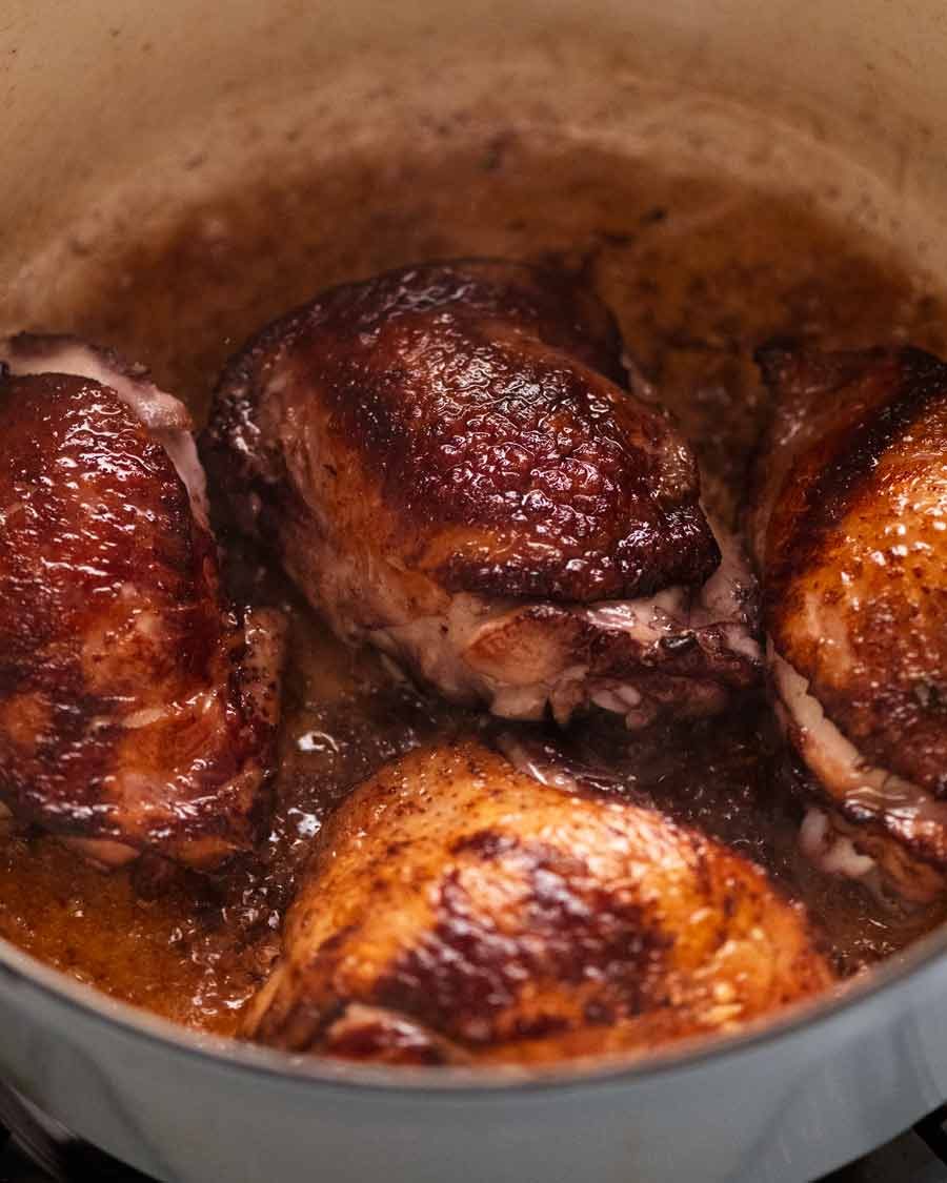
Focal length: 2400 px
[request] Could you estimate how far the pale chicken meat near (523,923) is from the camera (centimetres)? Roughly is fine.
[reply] 50 cm
